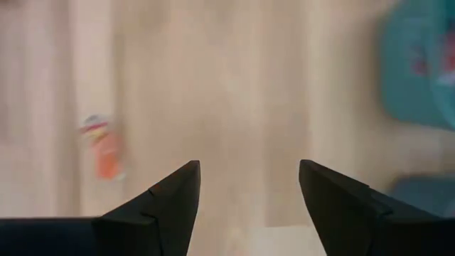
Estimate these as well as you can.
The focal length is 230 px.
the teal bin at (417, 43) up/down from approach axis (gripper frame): 2.2 inches up
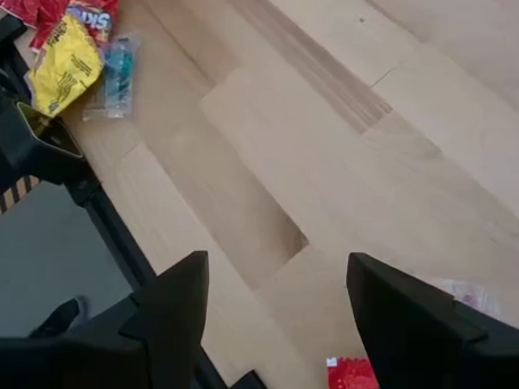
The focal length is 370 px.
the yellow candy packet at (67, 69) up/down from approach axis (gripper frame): 2.1 inches up
